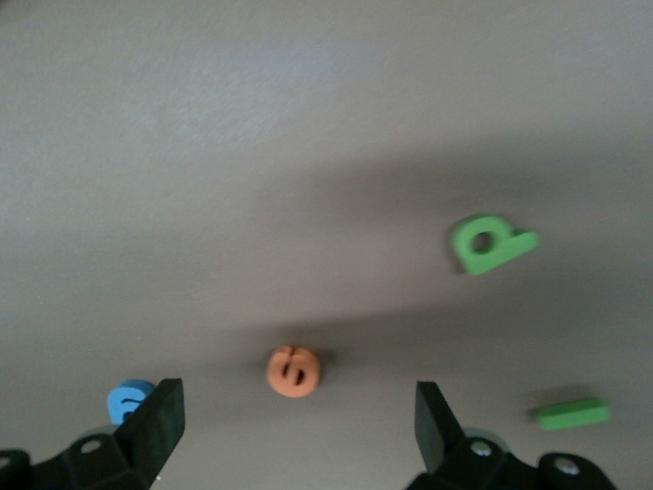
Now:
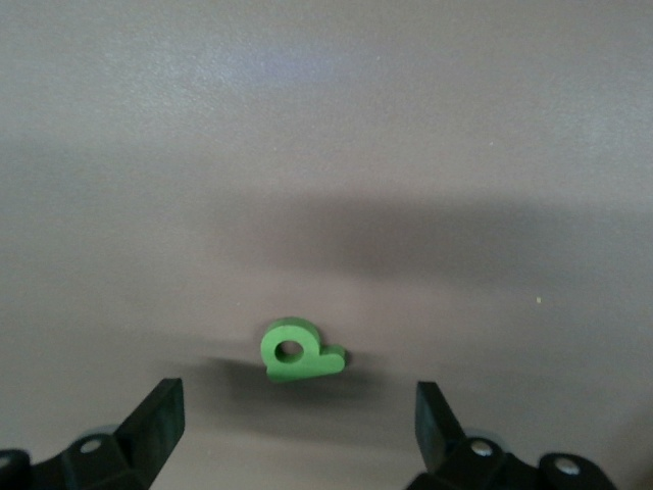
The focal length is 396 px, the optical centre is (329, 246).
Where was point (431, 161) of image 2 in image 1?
[570, 28]
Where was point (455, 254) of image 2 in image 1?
[613, 108]
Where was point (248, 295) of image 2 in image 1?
[430, 207]
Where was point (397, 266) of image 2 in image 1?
[560, 138]
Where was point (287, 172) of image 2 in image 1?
[439, 84]
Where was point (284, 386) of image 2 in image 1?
[480, 282]
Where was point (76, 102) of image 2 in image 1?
[243, 86]
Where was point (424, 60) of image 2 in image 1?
out of view
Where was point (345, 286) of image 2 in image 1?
[515, 171]
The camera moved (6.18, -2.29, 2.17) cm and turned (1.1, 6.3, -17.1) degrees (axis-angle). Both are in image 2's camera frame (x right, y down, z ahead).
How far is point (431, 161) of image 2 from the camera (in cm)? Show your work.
Match in image 1: (570, 28)
Lens distortion: small
With the camera's turn undone = (570, 28) rotated by (-1.1, -6.3, 17.1) degrees = (560, 119)
Shift in x = 560 - 431 = 129 px
Pixels from centre = 560 - 329 = 231 px
Depth = (focal length * move right - pixels from centre * move ahead) / shift = (396 * 6.18 - 231 * 2.17) / 129 = (2447.28 - 501.27) / 129 = 1946.01 / 129 = 15.1 cm
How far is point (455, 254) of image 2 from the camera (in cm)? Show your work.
Match in image 1: (613, 108)
Lens distortion: small
With the camera's turn undone = (613, 108) rotated by (-1.1, -6.3, 17.1) degrees = (575, 202)
Shift in x = 575 - 455 = 120 px
Pixels from centre = 575 - 329 = 246 px
Depth = (focal length * move right - pixels from centre * move ahead) / shift = (396 * 6.18 - 246 * 2.17) / 120 = (2447.28 - 533.82) / 120 = 1913.46 / 120 = 15.9 cm
